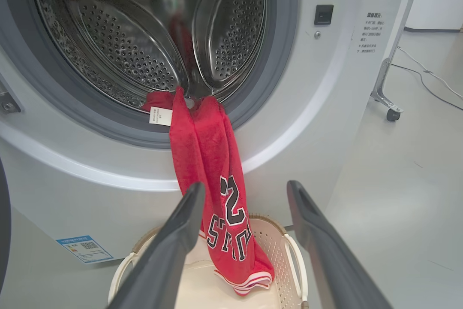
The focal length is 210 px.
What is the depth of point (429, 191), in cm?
64.3
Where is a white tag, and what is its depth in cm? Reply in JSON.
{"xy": [160, 116], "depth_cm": 30.2}
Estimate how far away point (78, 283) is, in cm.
45.4
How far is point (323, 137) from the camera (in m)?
0.344
